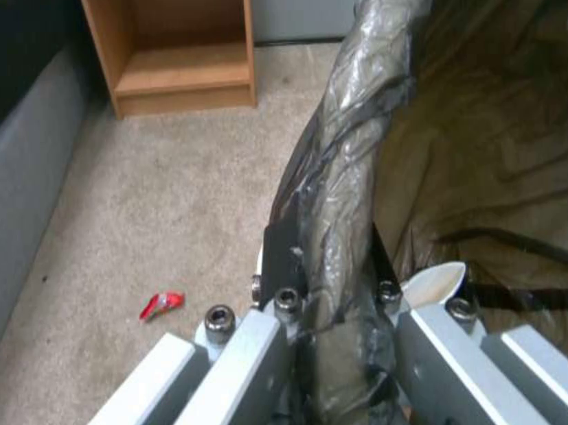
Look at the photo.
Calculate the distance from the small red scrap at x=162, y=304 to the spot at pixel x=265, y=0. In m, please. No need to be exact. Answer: 0.84 metres
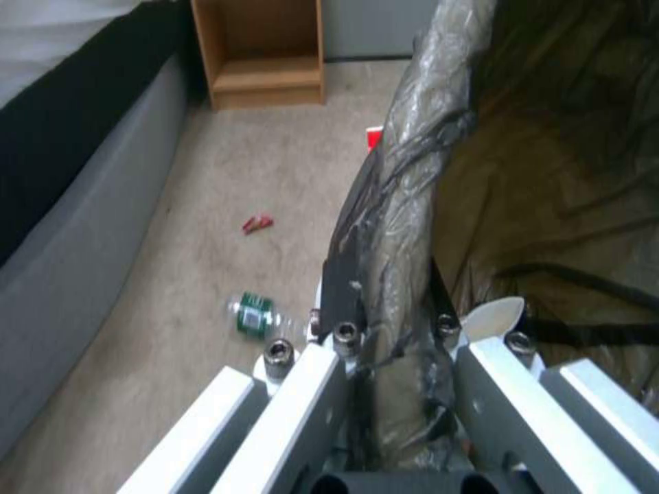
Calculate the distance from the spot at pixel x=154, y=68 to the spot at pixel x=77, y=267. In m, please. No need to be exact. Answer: 0.46 metres
